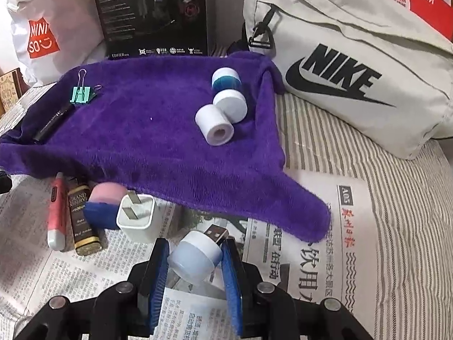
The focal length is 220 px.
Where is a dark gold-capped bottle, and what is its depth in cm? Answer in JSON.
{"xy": [82, 219], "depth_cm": 17.1}
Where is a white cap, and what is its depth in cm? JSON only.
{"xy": [215, 124], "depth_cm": 19.5}
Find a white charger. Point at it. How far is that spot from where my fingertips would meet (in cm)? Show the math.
Where the fingertips would meet: at (196, 250), depth ≈ 12.9 cm
White charger: at (135, 217), depth ≈ 14.9 cm
Ahead = object depth − fingertip depth = 14.9 − 12.9 = 2.0 cm
Right of the fingertips ≈ -4.2 cm
Down from the fingertips ≈ -1.7 cm
Straight-line distance = √(ahead² + right² + down²) = √(2.0² + (-4.2)² + (-1.7)²) = 5.0 cm
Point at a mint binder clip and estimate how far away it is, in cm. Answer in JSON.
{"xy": [80, 94], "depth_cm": 29.0}
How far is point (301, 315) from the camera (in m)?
0.065
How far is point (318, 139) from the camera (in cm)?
22.3
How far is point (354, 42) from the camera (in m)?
0.162
